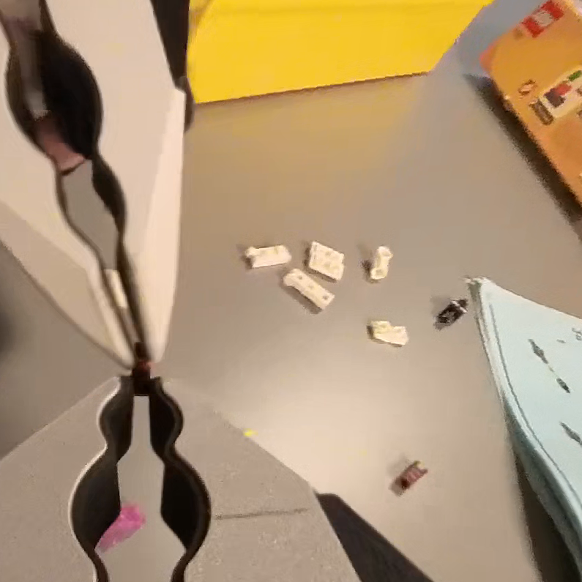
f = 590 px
distance from camera to the point at x=121, y=424 ... 11.7 centimetres.
sensor-to-point at x=15, y=381 distance ... 17.6 centimetres.
distance from camera to the point at x=540, y=435 ... 28.6 centimetres.
proximity winner the point at x=157, y=567 vs the point at x=10, y=157 ... The point at x=10, y=157.
the point at x=10, y=157 distance from the point at x=540, y=435 ... 24.7 centimetres.
distance from the point at x=157, y=567 to the point at x=121, y=424 ... 6.8 centimetres.
